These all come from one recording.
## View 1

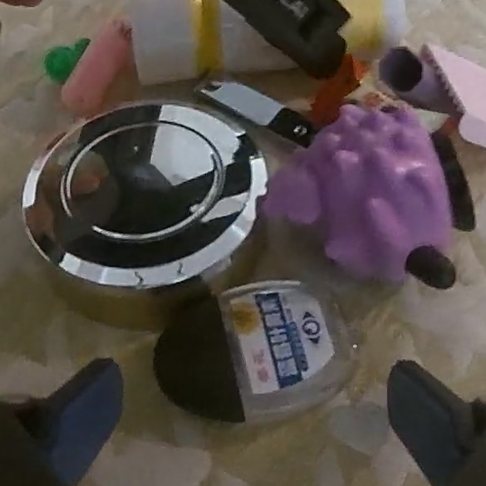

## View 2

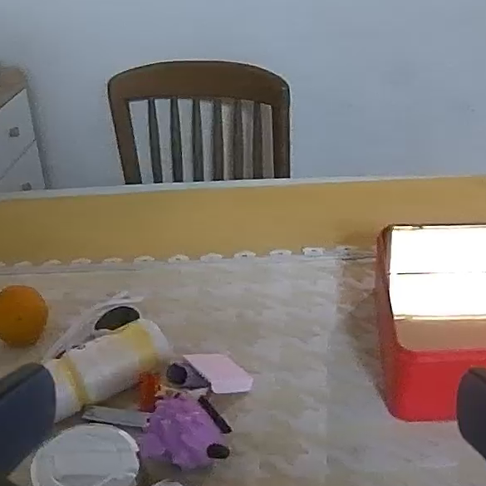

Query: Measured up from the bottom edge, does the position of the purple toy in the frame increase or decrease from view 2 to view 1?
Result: increase
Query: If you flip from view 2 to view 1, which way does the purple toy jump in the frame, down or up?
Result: up
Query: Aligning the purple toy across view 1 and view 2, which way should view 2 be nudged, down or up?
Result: up
